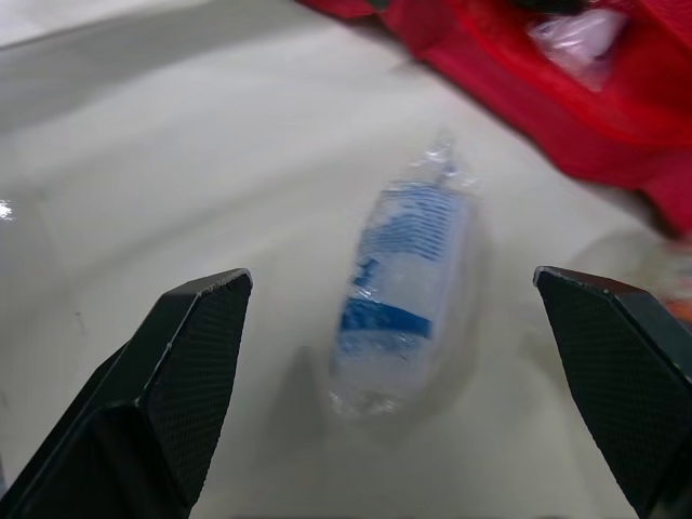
### Could you estimate how far the spot at (210, 400) is from the camera?
75 millimeters or so.

### Could you estimate how far the spot at (168, 486) is from the camera?
63 millimeters or so.

### Could you estimate how far the spot at (41, 181) is from the camera?
203 millimeters or so.

### Could you estimate how far the spot at (383, 263) is from the camera?
127 millimeters or so.

### Could you estimate how far the spot at (358, 337) is from the camera?
119 millimeters or so.

